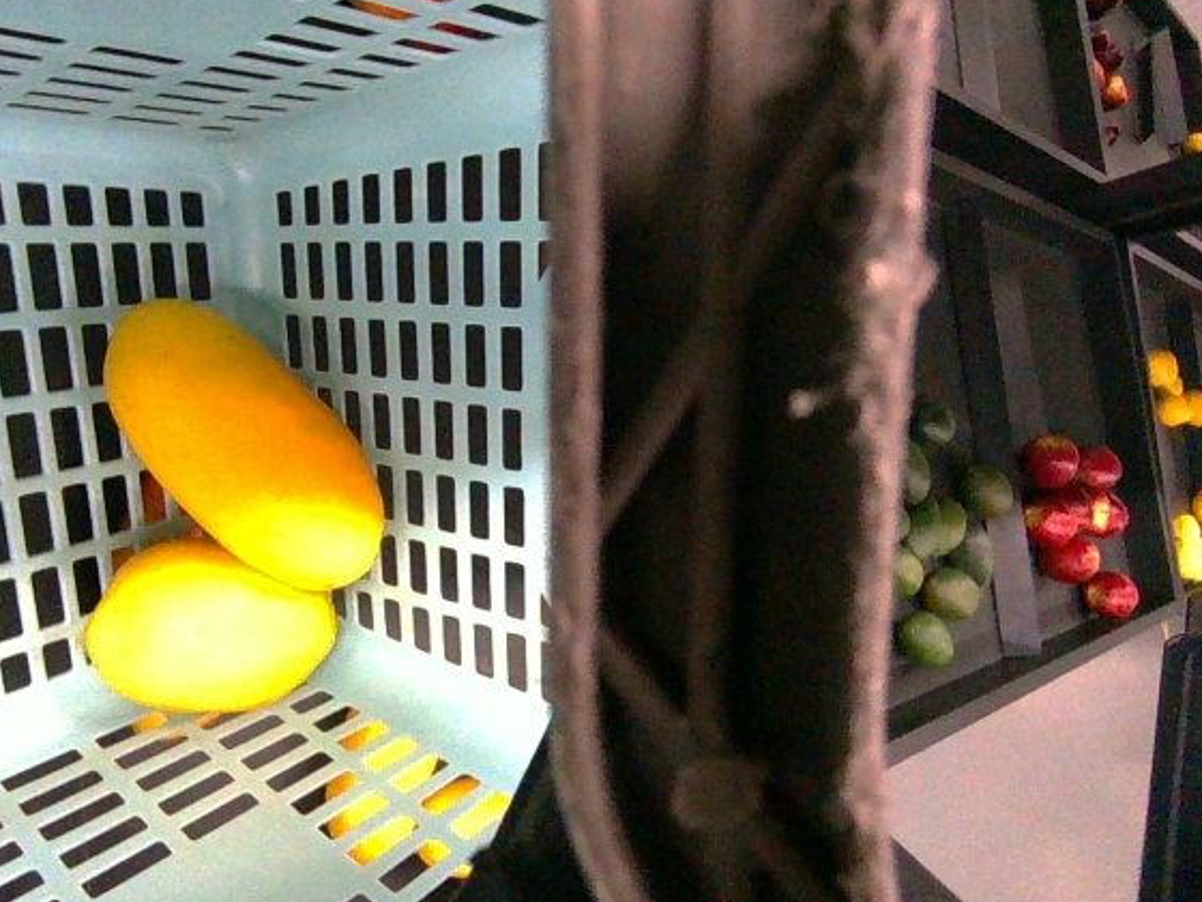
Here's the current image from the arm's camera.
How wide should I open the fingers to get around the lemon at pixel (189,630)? roughly 2.8 inches
